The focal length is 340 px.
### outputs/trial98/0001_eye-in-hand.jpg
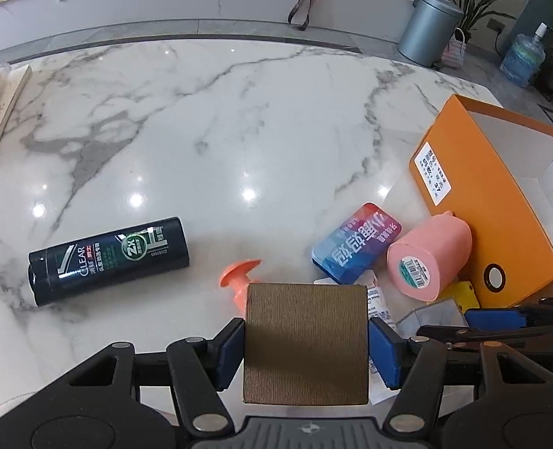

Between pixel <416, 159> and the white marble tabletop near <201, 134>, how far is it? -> distance from the white marble tabletop near <201, 134> to pixel <416, 159> is roughly 253 millimetres
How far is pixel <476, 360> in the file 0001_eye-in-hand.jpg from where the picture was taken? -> From where the picture was taken, pixel <476, 360> in the file 0001_eye-in-hand.jpg is about 81 millimetres away.
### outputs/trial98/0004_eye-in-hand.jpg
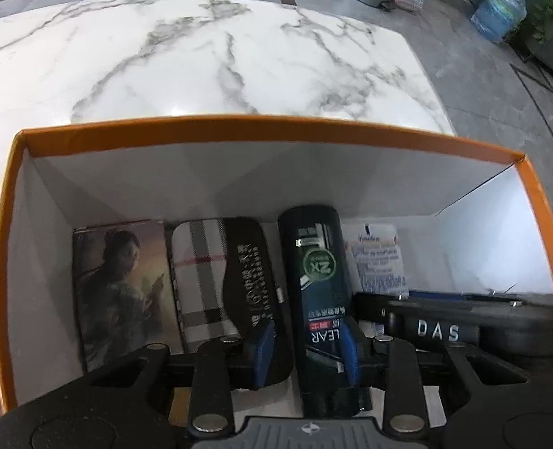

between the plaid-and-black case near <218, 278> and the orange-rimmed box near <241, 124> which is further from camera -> Seen from the camera, of the plaid-and-black case near <218, 278> and the orange-rimmed box near <241, 124> the further one is the plaid-and-black case.
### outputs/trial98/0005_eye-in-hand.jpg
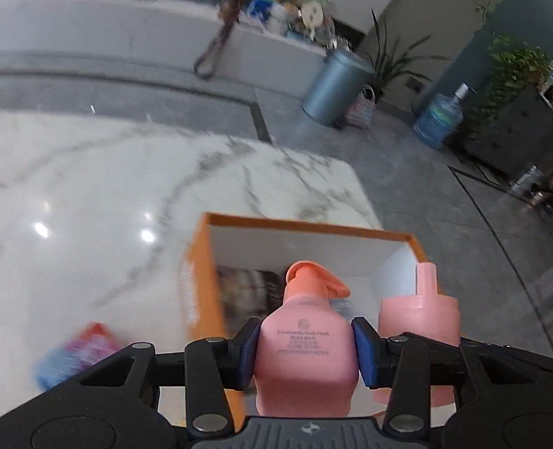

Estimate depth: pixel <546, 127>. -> Pixel <546, 127> is at a depth of 2391 millimetres.
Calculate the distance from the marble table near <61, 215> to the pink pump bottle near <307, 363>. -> The straight-line distance between the marble table near <61, 215> and the pink pump bottle near <307, 363> is 389 millimetres.
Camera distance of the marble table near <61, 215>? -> In this image, the depth of the marble table near <61, 215> is roughly 369 millimetres.
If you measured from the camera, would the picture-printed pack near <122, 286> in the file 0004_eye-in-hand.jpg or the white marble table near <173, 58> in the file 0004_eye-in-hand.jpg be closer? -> Looking at the picture-printed pack near <122, 286> in the file 0004_eye-in-hand.jpg and the white marble table near <173, 58> in the file 0004_eye-in-hand.jpg, the camera sits closer to the picture-printed pack.
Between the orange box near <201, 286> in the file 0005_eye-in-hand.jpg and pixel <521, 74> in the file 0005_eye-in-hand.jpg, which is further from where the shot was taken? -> Checking pixel <521, 74> in the file 0005_eye-in-hand.jpg against the orange box near <201, 286> in the file 0005_eye-in-hand.jpg, the farther from the camera turns out to be pixel <521, 74> in the file 0005_eye-in-hand.jpg.
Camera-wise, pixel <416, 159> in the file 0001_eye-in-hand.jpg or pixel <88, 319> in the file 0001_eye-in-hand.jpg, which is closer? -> Looking at pixel <416, 159> in the file 0001_eye-in-hand.jpg and pixel <88, 319> in the file 0001_eye-in-hand.jpg, what sits nearer the lens is pixel <88, 319> in the file 0001_eye-in-hand.jpg.
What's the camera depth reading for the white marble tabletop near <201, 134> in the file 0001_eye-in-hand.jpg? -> The white marble tabletop near <201, 134> in the file 0001_eye-in-hand.jpg lies at roughly 364 millimetres from the camera.
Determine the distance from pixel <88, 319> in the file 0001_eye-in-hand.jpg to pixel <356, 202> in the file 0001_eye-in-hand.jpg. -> Pixel <356, 202> in the file 0001_eye-in-hand.jpg lies at a distance from pixel <88, 319> in the file 0001_eye-in-hand.jpg of about 278 millimetres.
